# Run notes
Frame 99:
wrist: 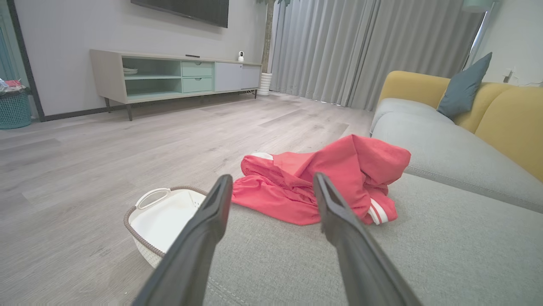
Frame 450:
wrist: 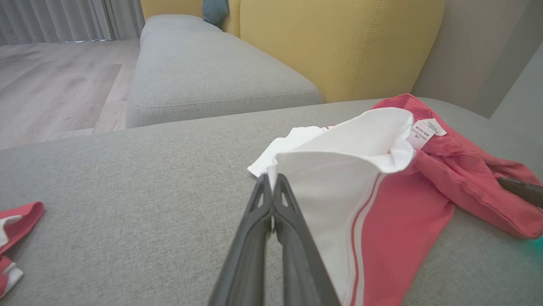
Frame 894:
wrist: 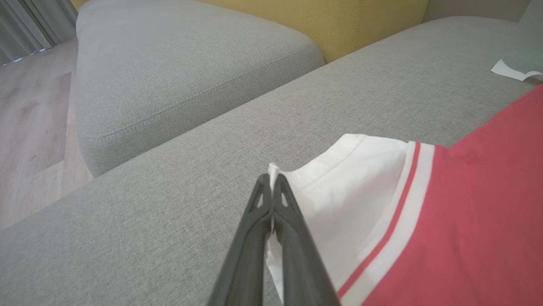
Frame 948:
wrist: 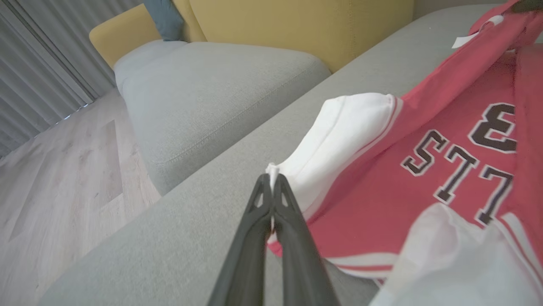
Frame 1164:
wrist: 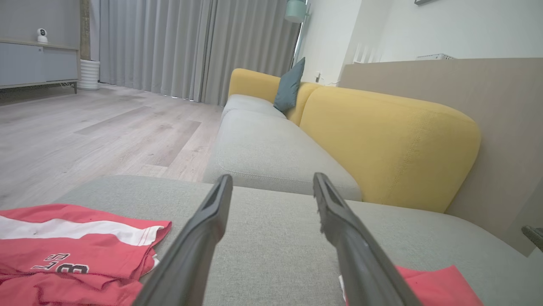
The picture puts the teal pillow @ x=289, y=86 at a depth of 1.89 m.
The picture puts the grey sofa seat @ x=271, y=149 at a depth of 0.81 m.
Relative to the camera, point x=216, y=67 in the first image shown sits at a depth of 2.26 m.
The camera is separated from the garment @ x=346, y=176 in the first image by 0.30 m.
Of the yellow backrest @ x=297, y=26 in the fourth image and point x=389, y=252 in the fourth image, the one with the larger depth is the yellow backrest @ x=297, y=26 in the fourth image.
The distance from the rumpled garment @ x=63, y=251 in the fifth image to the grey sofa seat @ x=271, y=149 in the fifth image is 0.65 m.
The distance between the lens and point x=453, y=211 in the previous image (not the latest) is 0.15 m.
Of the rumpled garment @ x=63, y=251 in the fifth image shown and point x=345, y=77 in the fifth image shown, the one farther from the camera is point x=345, y=77 in the fifth image shown.
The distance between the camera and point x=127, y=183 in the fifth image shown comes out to 0.42 m.
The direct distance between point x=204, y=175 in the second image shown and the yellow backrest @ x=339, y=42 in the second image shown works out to 0.59 m.
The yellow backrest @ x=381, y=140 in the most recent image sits 0.76 m from the camera.
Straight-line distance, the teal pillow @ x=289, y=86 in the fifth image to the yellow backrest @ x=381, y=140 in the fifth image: 1.30 m.
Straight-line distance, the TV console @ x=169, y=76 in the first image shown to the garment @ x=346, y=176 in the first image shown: 2.05 m.
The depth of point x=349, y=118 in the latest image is 1.00 m.
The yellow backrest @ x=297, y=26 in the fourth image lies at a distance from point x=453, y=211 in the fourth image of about 0.66 m.
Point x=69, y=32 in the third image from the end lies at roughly 2.30 m from the camera.
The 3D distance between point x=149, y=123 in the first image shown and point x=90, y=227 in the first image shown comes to 1.18 m.
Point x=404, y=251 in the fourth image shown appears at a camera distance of 0.14 m.
